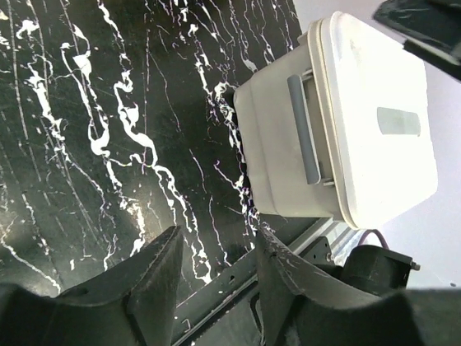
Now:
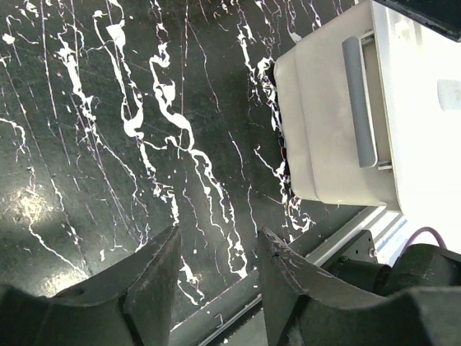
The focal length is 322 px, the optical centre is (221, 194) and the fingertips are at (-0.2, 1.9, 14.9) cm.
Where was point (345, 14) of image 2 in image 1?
[290, 54]
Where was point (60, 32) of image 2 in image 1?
[30, 62]
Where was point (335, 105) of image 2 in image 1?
[287, 131]
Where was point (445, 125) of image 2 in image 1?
[383, 147]
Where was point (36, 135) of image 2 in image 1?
[8, 154]
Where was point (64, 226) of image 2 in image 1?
[35, 238]
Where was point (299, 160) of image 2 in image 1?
[259, 179]
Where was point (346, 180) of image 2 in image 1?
[299, 196]
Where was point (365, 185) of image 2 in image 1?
[314, 199]
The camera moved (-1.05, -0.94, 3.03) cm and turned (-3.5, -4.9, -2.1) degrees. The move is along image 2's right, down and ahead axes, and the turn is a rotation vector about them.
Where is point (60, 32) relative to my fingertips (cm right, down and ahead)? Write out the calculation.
Match in image 1: (30, 62)
Lens distortion: small
Corrected for the turn = (30, 62) rotated by (3.5, 4.9, 2.1) degrees = (66, 39)
Parallax in y = 39 - 32 = 7 px, too small to triangulate
Estimated depth ≈ 23.8 cm
Right of the camera ≈ -12.1 cm
Down from the camera ≈ -12.1 cm
Offset = (right, down, depth) - fingertips = (-12.1, -12.1, 23.8) - (-0.2, 1.9, 14.9) = (-11.9, -14.0, 8.9) cm
Would closing now pinch that exact spot? no
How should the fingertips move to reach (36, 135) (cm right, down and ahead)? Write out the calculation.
Match in image 1: (8, 154)
Lens distortion: small, but the shift is too small to rely on once the turn is undone
Estimated depth ≈ 22.6 cm
Right of the camera = (x - centre x) · depth / focal length = (36 - 221) · 22.6 / 322 = -13.0 cm
Down from the camera = (y - centre y) · depth / focal length = (135 - 194) · 22.6 / 322 = -4.1 cm
Offset = (right, down, depth) - fingertips = (-13.0, -4.1, 22.6) - (-0.2, 1.9, 14.9) = (-12.8, -6.0, 7.7) cm
Would closing now pinch that exact spot? no
